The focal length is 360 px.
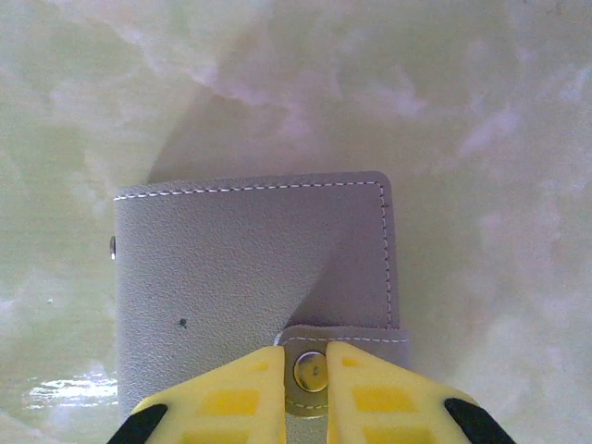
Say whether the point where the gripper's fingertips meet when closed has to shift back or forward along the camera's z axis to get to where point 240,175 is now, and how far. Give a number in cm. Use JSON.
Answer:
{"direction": "forward", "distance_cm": 1.7}

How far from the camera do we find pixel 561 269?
0.385ft

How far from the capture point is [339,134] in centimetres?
11.2

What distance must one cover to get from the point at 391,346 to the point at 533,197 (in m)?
0.069

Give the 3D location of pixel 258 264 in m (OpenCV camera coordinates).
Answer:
(-0.011, 0.011, 0.099)

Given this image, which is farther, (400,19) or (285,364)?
(400,19)

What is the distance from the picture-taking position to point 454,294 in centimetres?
11.5

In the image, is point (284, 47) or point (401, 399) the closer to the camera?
point (401, 399)

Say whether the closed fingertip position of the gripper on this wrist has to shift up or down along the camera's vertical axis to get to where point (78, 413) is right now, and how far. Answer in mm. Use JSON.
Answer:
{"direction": "down", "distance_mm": 21}

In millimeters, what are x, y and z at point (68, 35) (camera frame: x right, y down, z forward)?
(-69, -56, 107)

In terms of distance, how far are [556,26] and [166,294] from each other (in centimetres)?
14.8

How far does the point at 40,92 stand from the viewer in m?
0.106

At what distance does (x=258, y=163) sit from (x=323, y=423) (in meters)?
0.076

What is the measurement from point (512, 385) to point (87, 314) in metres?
0.136

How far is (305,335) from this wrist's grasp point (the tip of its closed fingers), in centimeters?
0.7

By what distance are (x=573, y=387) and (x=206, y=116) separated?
14.7cm

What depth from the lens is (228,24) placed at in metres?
0.110

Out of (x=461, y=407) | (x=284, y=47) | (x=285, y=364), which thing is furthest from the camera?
(x=284, y=47)

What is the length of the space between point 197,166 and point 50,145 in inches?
1.73

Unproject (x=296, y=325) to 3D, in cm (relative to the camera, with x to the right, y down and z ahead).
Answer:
(-0.1, 2.7, 9.6)

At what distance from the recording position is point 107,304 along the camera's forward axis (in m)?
0.108

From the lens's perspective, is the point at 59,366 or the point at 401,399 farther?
the point at 59,366

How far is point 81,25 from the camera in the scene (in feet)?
0.351

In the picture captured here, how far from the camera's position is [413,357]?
11.4cm

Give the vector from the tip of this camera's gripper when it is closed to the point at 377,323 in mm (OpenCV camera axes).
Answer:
(20, -9, 6)

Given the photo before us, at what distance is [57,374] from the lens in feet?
0.350

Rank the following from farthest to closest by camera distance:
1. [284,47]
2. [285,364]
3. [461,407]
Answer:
[284,47] → [285,364] → [461,407]
